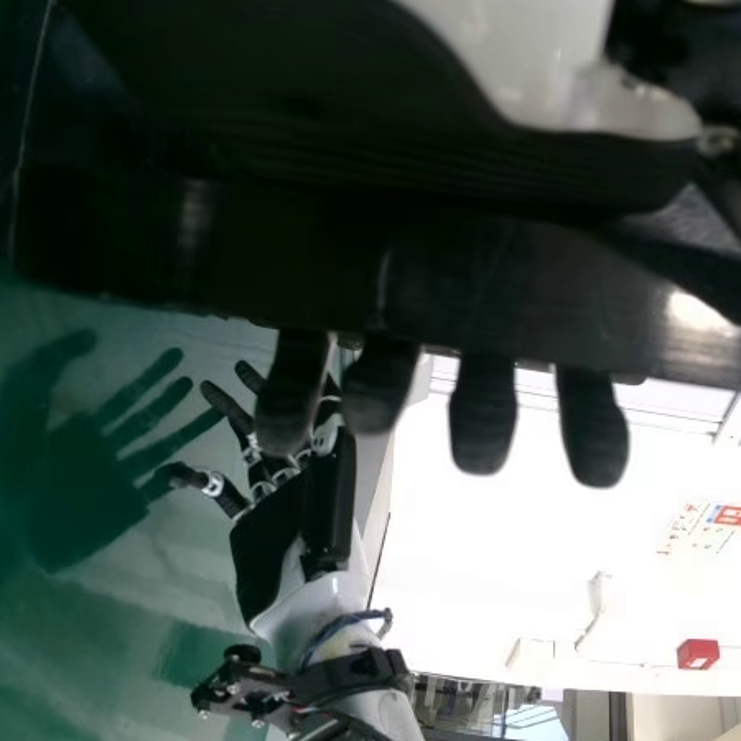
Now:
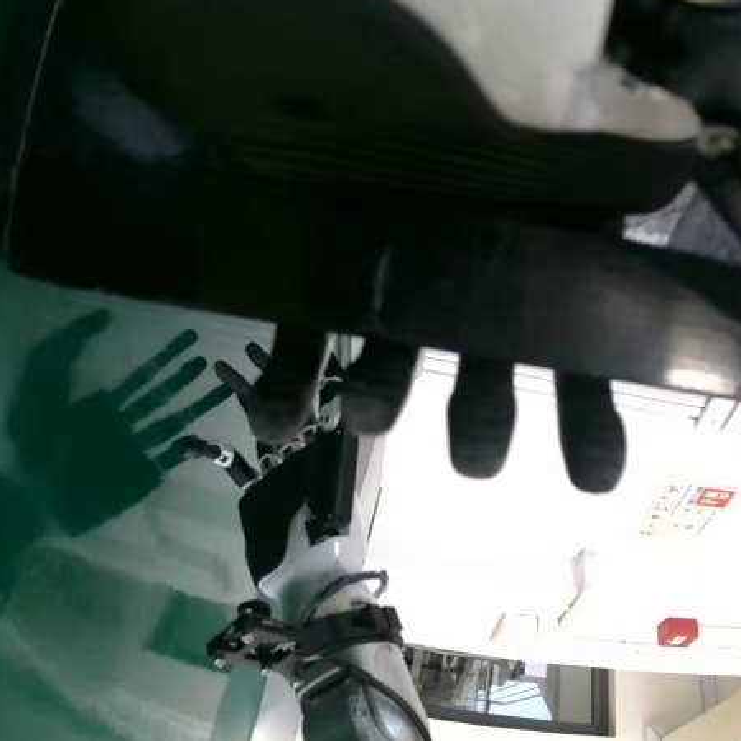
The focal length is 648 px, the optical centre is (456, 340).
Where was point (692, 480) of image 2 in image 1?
[710, 497]
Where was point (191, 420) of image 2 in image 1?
[179, 446]
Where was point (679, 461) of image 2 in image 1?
[697, 479]
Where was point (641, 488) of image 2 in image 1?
[656, 507]
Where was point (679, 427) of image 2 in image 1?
[696, 444]
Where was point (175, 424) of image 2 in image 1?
[162, 450]
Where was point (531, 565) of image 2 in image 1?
[546, 589]
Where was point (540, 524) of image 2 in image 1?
[555, 547]
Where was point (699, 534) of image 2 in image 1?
[718, 553]
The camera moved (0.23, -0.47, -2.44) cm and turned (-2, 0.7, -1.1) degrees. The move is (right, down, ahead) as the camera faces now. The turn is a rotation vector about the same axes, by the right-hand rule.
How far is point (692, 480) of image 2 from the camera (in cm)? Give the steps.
In image 1: (710, 497)
Lens distortion: too large to triangulate
Estimated depth ≈ 92.9 cm
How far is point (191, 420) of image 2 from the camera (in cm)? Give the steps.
In image 1: (179, 446)
Lens distortion: too large to triangulate
Estimated depth ≈ 32.6 cm
